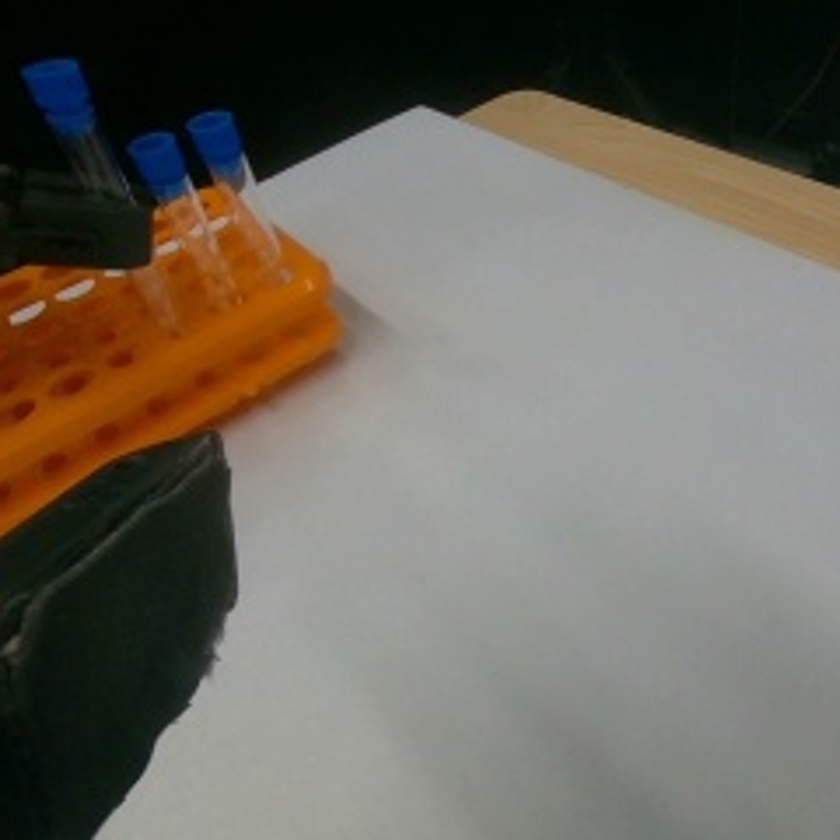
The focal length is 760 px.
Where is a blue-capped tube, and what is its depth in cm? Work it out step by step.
Position in the image: (211, 127)
Edges: (204, 112), (281, 277)
Apparent span = √((281 − 204)² + (277 − 112)²) = 182 px
Real span ≈ 7.1 cm
Distance from the camera = focal length × real span / apparent span = 760 × 7.1 / 182 = 29.6 cm
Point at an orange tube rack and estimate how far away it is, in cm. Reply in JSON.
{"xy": [47, 383], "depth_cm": 29.3}
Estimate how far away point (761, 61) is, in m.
1.404
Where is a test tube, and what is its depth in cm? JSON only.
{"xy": [54, 78], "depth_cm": 24.1}
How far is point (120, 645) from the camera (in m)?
0.067
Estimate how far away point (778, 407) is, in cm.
30.4
